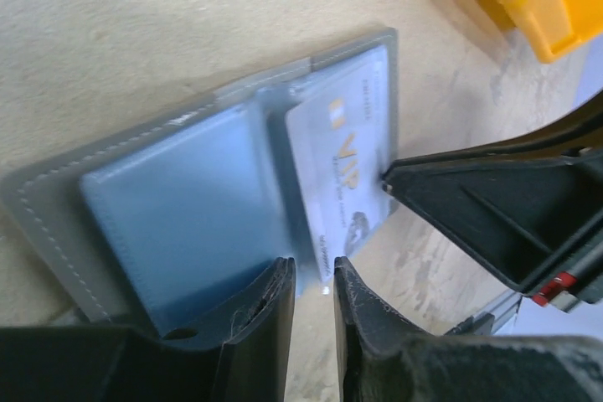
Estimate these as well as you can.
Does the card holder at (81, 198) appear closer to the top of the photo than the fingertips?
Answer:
yes
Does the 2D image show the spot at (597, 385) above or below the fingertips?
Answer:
below
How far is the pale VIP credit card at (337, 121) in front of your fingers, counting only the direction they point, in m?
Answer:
approx. 0.039 m
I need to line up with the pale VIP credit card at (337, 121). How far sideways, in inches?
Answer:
0.4 in right
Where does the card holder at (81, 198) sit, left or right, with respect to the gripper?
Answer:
left
